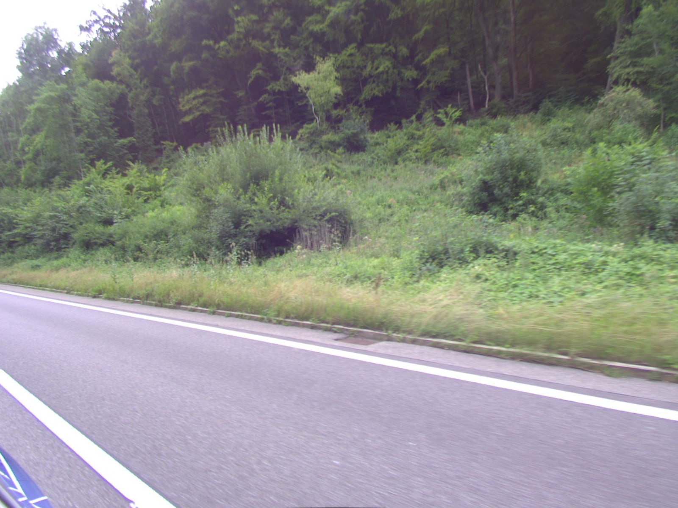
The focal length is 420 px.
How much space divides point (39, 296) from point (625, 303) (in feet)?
78.2

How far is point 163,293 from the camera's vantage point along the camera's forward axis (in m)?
13.7

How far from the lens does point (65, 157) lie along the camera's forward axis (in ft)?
164

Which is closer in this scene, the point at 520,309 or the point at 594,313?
the point at 594,313

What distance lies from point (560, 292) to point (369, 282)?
5628 millimetres

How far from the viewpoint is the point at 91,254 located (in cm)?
2975

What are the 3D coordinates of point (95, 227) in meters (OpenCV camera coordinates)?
(-17.58, -1.83, 30.58)

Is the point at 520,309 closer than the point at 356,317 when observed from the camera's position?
Yes

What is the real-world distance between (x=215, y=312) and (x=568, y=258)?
8.87 meters

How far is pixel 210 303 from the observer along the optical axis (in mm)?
11885

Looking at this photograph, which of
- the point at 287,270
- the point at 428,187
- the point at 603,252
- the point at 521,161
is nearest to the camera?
the point at 603,252

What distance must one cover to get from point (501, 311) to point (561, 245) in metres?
4.92

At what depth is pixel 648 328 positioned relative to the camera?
5.56 metres

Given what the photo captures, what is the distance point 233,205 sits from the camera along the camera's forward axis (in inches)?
833

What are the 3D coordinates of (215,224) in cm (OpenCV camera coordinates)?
(-656, -152, 2246)

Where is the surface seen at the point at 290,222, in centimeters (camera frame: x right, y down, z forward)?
(-252, -161, 2197)

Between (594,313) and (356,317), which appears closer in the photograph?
(594,313)

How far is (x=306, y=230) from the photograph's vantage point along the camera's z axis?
2089cm

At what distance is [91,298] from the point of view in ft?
57.3

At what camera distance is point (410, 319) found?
7.76m

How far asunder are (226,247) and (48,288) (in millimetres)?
10794

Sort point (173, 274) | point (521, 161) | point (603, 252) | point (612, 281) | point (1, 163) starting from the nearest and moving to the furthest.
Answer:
1. point (612, 281)
2. point (603, 252)
3. point (173, 274)
4. point (521, 161)
5. point (1, 163)

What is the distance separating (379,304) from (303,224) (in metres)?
12.4
